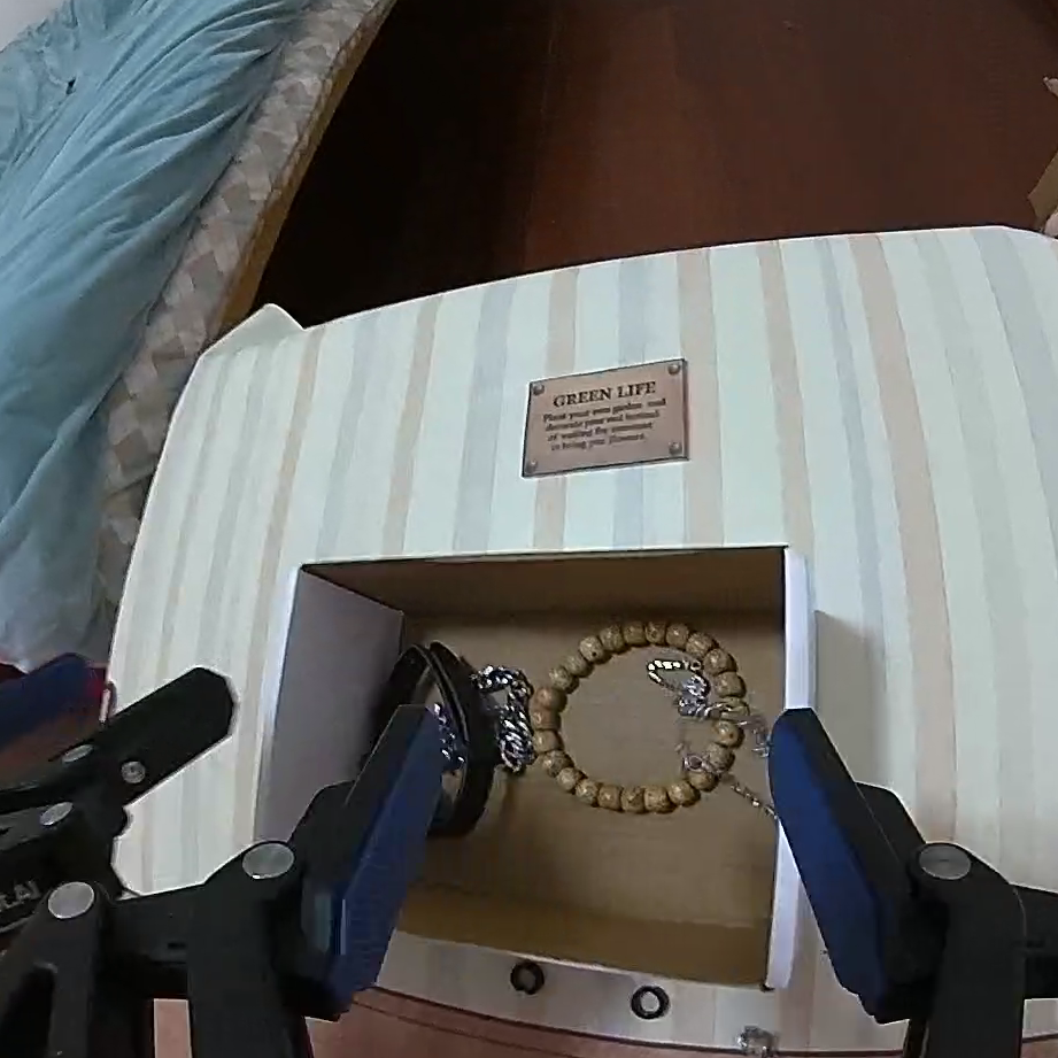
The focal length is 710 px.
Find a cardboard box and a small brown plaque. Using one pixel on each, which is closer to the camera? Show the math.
Cardboard box: pixel (695, 893), depth ≈ 22.8 cm
Small brown plaque: pixel (624, 416), depth ≈ 30.3 cm
Comparison: 22.8 < 30.3
Answer: cardboard box
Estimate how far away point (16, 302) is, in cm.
36.5
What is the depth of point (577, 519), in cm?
29.4
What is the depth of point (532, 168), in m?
1.06
